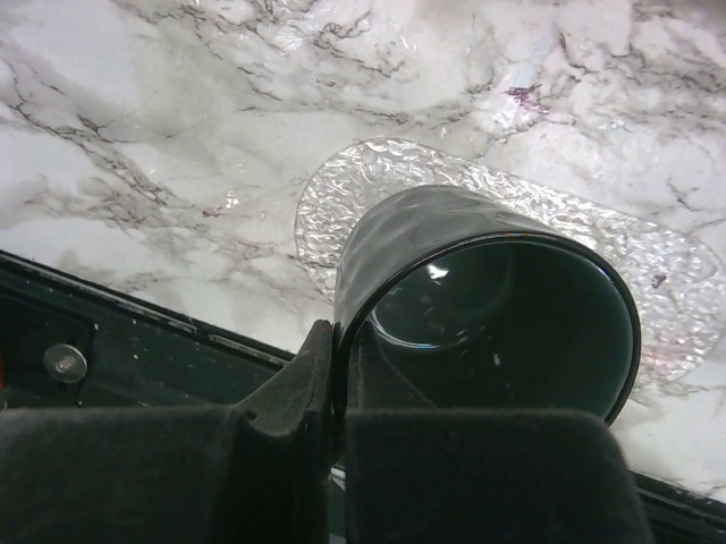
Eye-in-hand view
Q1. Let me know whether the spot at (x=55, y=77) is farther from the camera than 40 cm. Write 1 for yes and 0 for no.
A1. 0

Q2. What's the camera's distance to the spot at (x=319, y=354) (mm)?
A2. 112 mm

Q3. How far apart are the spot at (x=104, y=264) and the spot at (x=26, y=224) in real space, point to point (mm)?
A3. 55 mm

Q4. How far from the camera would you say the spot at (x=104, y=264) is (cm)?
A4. 29.5 cm

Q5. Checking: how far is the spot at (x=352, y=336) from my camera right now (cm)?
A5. 11.7 cm

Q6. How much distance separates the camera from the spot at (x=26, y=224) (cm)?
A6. 28.8 cm

